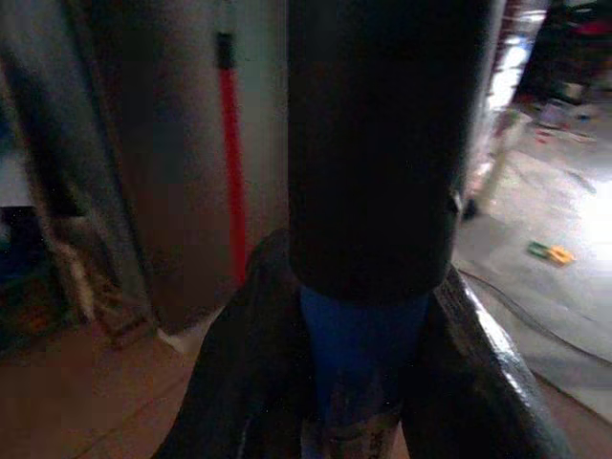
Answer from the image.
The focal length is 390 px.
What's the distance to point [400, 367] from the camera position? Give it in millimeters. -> 65 millimeters.
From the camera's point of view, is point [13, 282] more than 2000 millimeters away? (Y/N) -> N.
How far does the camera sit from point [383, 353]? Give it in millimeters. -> 62 millimeters.
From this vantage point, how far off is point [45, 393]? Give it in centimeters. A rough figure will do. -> 89 centimeters.
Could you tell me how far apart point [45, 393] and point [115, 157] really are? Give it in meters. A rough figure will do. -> 0.63 meters.
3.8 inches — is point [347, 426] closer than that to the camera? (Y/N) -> Y.
